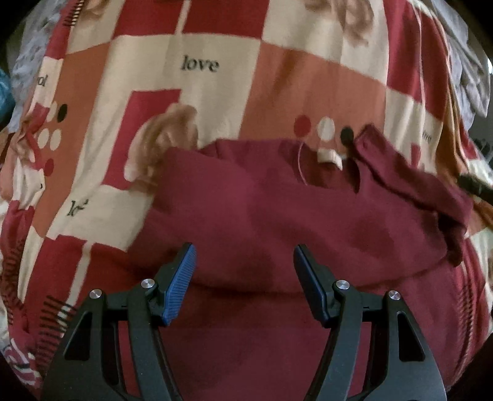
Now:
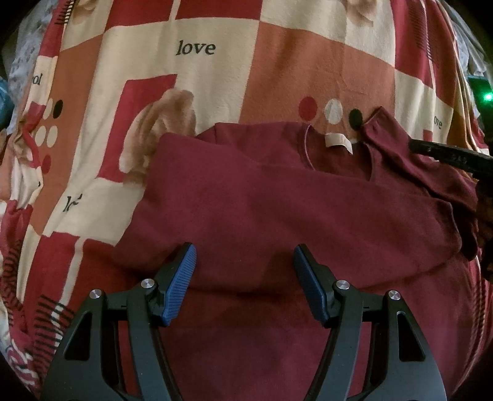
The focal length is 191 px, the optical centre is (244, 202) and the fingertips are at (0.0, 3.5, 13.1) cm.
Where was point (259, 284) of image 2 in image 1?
[258, 284]
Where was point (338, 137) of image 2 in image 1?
[329, 153]
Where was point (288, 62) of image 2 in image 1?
[287, 82]
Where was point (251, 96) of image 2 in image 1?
[251, 113]
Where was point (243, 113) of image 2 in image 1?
[242, 130]
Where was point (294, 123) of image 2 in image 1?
[289, 139]
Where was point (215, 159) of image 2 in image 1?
[217, 173]
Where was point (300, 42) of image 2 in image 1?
[298, 62]
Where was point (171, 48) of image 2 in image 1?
[177, 63]
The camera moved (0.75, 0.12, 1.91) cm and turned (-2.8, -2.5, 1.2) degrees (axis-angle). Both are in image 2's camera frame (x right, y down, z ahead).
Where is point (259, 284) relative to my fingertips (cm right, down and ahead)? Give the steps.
In image 1: (258, 284)
Lens distortion: too large to triangulate
Depth by eye: about 11.2 cm
Right of the camera: about 0.9 cm
Down from the camera: about 5.1 cm
From the fingertips = (right, down, depth) - fingertips = (0.9, 5.1, 11.2) - (0.0, 3.5, 13.1) = (0.9, 1.6, -1.9) cm
Between the fingers? maybe
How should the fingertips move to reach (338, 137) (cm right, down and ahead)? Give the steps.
In image 1: (329, 153)
Lens distortion: too large to triangulate
Depth by eye: about 21.8 cm
Right of the camera: about 12.3 cm
Down from the camera: about -8.6 cm
From the fingertips = (right, down, depth) - fingertips = (12.3, -8.6, 21.8) - (0.0, 3.5, 13.1) = (12.3, -12.1, 8.7) cm
Between the fingers? no
